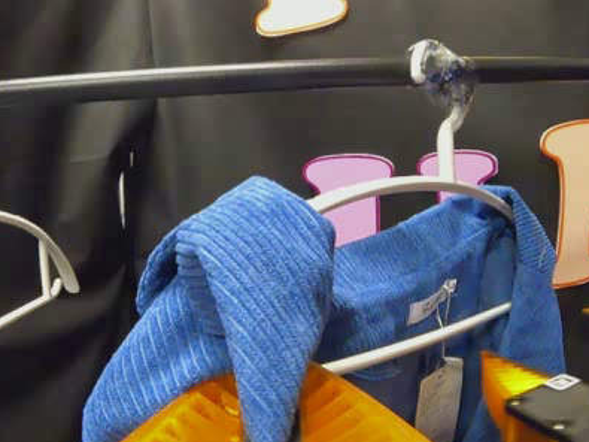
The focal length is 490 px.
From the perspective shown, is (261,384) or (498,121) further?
(498,121)

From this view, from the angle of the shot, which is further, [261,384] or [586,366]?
[586,366]

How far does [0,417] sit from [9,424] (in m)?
0.02

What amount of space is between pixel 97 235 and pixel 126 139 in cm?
18.6

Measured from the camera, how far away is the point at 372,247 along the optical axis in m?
0.23

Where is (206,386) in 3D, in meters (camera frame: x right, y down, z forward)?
(-0.024, 0.055, 0.130)

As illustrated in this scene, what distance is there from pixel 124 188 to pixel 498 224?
678 mm

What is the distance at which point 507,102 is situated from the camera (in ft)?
1.99

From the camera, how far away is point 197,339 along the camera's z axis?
0.14m

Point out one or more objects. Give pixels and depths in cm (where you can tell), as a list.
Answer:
- blue corduroy shirt [430, 272]
- black rail [243, 78]: 22.1 cm
- paper tag [437, 399]

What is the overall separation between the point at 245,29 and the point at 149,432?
2.458 feet

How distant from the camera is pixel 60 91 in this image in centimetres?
20.9

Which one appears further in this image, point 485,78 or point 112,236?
point 112,236

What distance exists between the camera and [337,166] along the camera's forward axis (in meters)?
0.71

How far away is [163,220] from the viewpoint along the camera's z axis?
2.632ft

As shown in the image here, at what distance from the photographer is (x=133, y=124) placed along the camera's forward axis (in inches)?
29.60

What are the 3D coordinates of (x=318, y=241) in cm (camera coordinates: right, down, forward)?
(0.7, 0.7, 14.3)

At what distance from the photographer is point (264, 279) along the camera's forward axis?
0.428 feet
